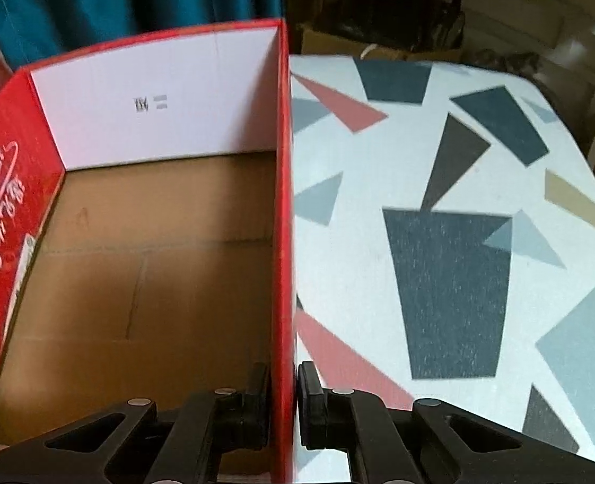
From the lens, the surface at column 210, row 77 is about 266 mm away.
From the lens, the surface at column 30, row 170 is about 261 mm away.
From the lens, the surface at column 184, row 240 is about 278 mm away.
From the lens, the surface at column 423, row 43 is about 756 mm away.
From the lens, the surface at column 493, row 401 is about 213 mm away.
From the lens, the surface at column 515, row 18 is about 782 mm away.
